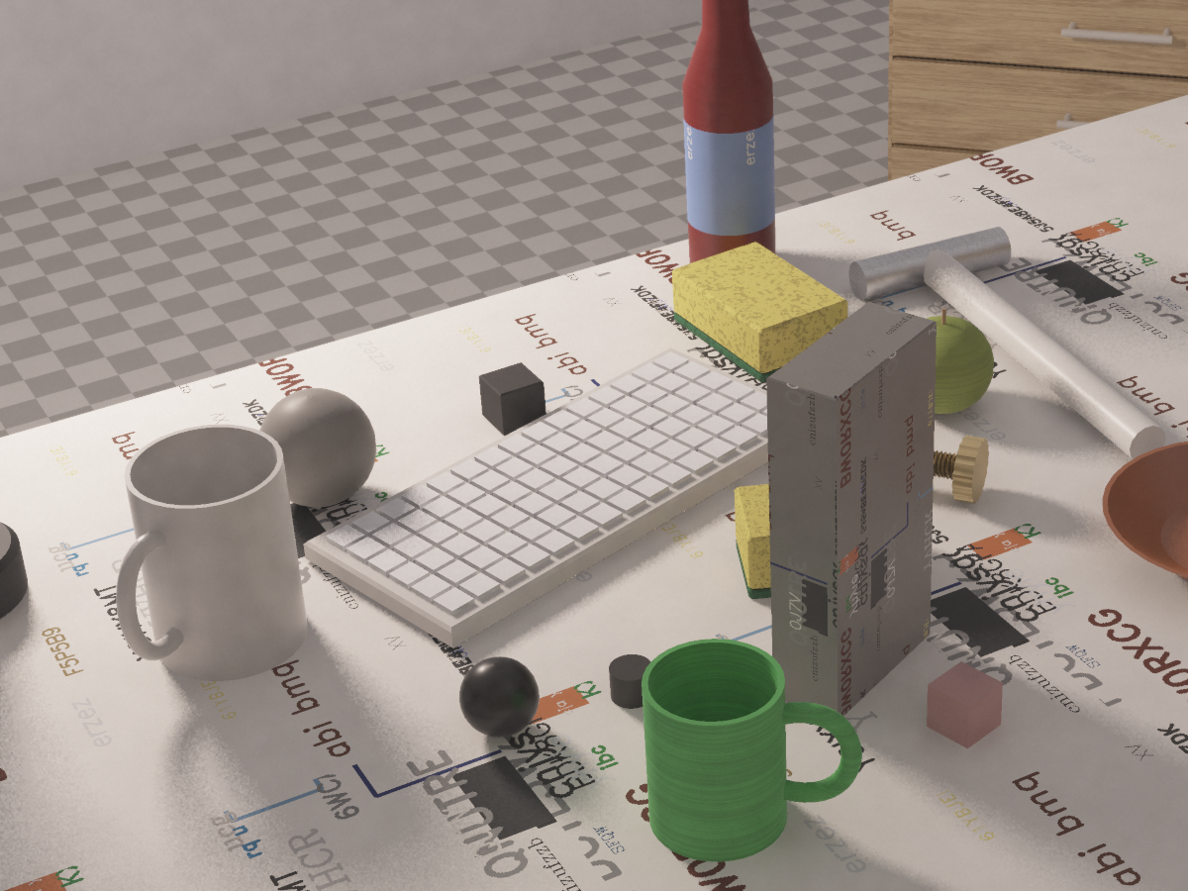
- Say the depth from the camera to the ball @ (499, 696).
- 1.22 metres.
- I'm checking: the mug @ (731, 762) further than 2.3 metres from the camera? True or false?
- False.
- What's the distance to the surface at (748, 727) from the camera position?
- 1.12 metres.
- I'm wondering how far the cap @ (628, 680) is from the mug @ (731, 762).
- 0.14 metres.
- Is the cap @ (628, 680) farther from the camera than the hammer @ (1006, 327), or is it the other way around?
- The hammer.
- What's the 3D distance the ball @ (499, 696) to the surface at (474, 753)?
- 0.04 metres.
